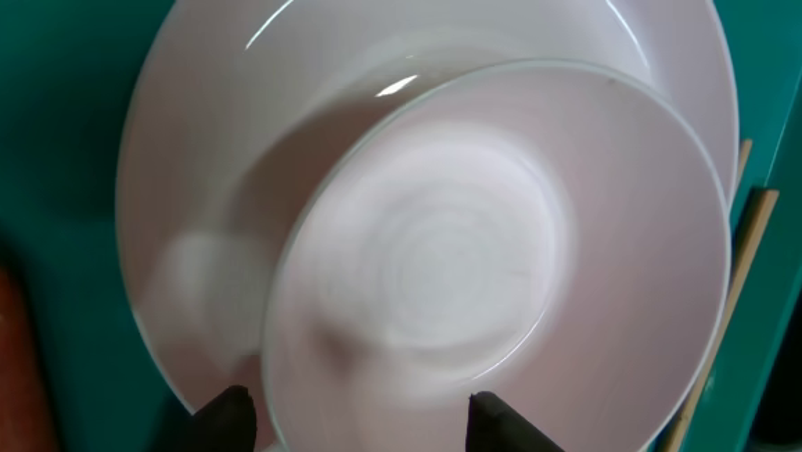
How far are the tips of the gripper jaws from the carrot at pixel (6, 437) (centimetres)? 9.4 centimetres
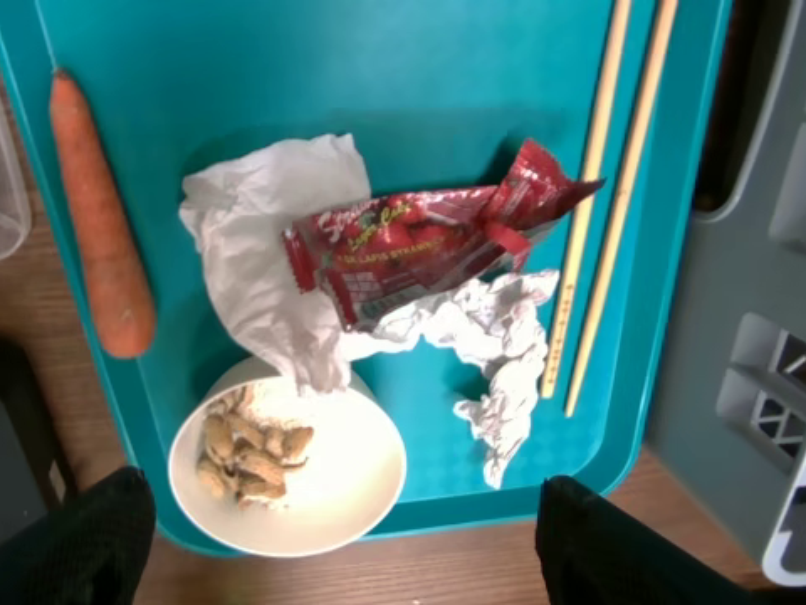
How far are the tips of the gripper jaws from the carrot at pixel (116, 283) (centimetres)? 18.8 centimetres
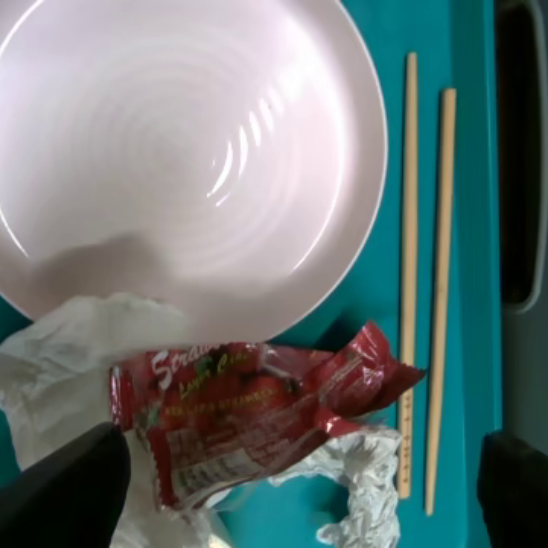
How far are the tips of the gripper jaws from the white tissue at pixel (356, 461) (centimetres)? 13.3 centimetres
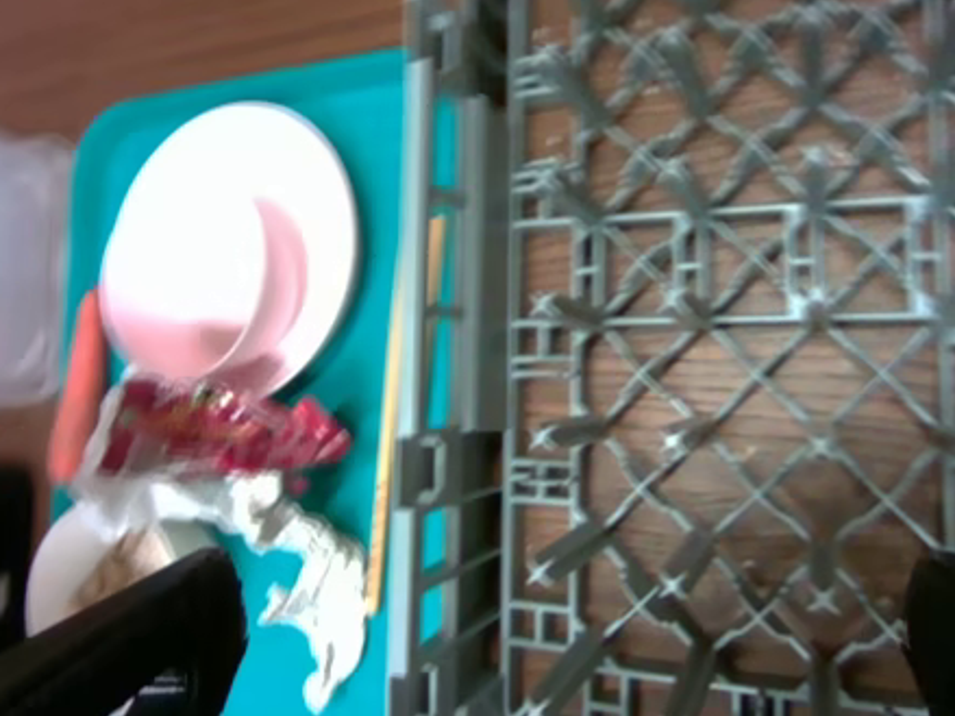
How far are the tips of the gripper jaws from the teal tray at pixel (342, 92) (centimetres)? 40.9 centimetres
